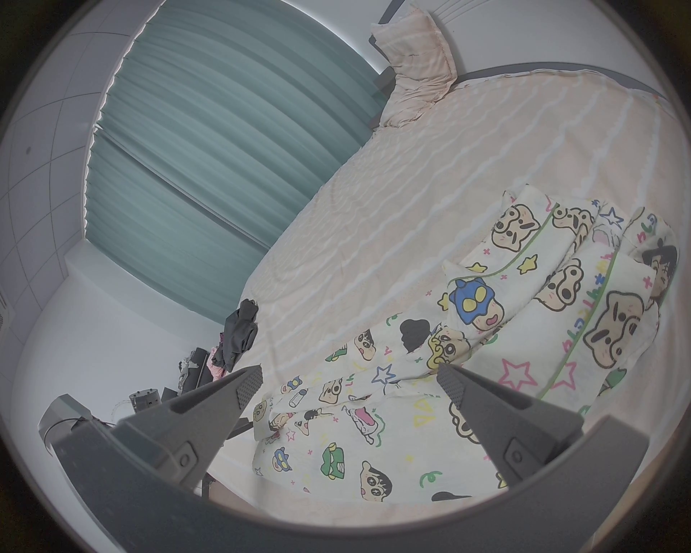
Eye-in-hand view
The camera depth at point (348, 400) is 7.6 inches.
Point (411, 170) lies at roughly 15.2 inches from the camera.
Point (411, 135) is at a depth of 19.7 inches.
From the camera, point (308, 162) is more distant than point (368, 380) by 43.4 inches.
Seen from the camera, point (235, 341) lies at a depth of 24.4 inches.
